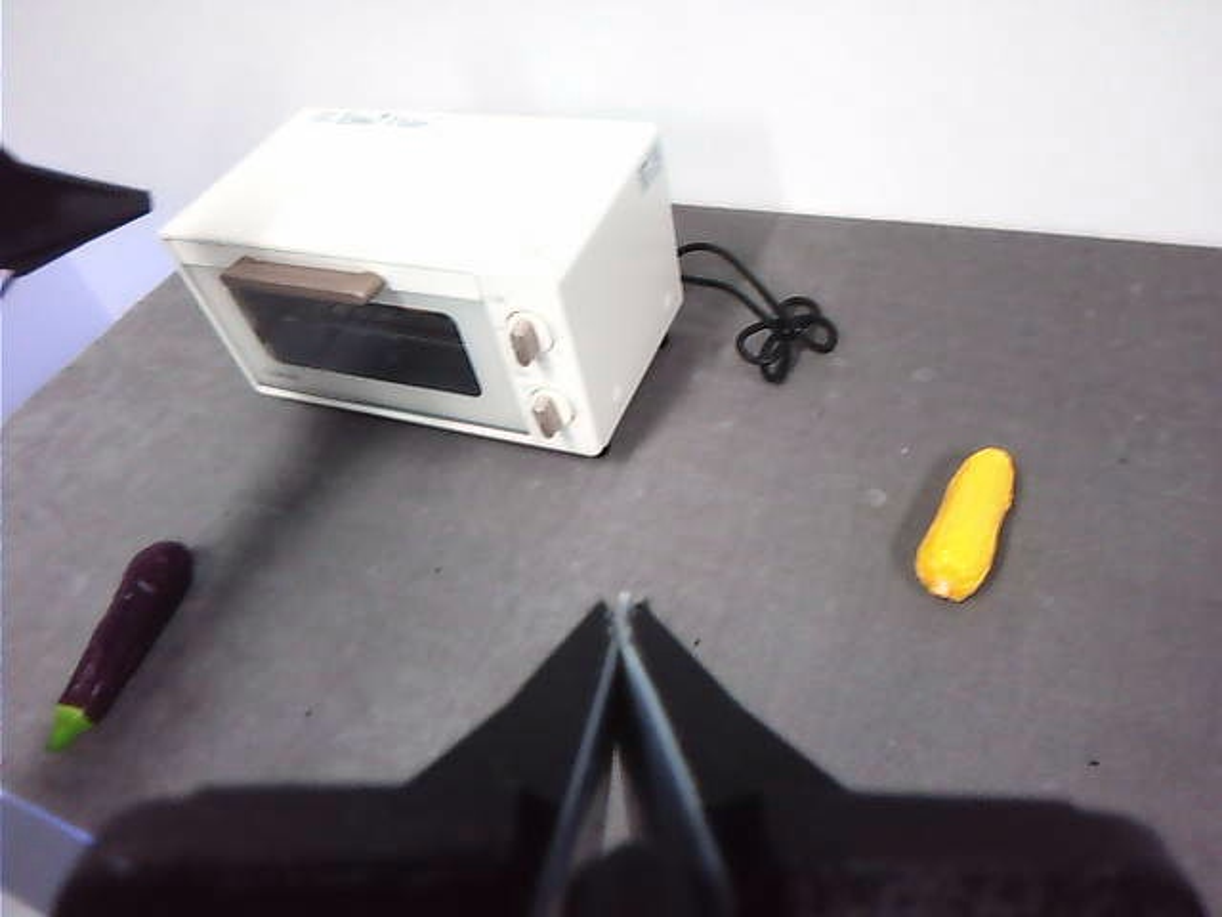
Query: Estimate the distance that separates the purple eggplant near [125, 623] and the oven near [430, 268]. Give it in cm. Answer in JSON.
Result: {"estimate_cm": 35.1}
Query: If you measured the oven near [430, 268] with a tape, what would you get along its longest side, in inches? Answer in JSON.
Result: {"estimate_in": 16.8}
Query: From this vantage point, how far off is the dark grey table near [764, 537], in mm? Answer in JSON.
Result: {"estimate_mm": 655}
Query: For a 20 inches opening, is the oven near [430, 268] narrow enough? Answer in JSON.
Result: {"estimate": true}
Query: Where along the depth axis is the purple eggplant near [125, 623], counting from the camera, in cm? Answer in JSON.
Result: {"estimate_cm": 64.5}
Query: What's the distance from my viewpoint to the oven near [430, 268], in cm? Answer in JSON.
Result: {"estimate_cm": 60.3}
